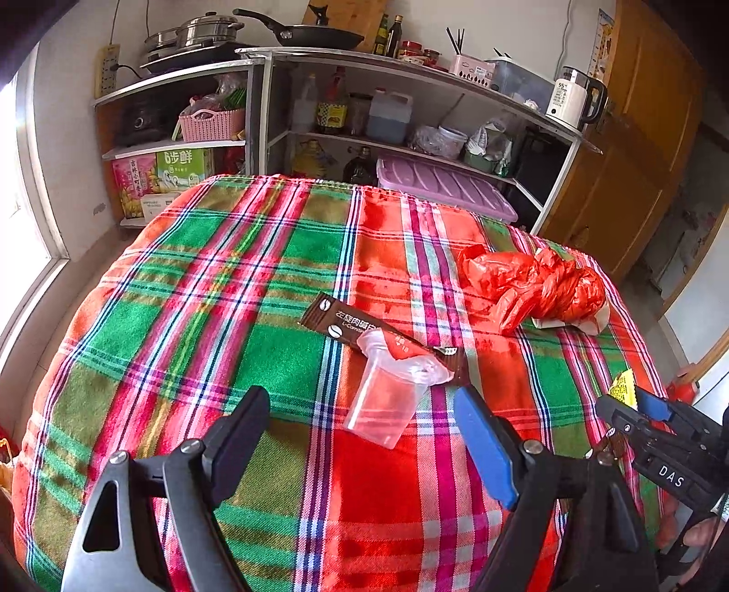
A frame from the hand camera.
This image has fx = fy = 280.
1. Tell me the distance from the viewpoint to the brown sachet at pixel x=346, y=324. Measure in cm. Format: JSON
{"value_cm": 15.5}
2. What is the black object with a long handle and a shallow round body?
It is a frying pan.
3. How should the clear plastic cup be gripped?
Gently, to avoid crushing it.
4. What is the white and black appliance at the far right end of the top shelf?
An electric kettle.
